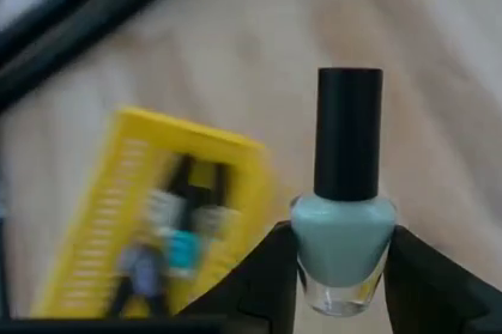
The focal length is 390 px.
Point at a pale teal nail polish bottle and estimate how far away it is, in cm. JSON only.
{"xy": [339, 244], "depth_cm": 9.3}
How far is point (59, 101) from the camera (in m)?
0.361
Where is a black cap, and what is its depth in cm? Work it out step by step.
Location: (349, 131)
Edge pixels: (345, 200), (350, 69)
Span in the image = sqrt((350 - 345)**2 + (200 - 69)**2) = 131 px
True span ~ 3.0 cm
Distance = focal length * true span / span in the image = 390 * 3.0 / 131 = 8.9 cm
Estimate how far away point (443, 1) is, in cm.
24.0
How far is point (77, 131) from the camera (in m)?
0.342
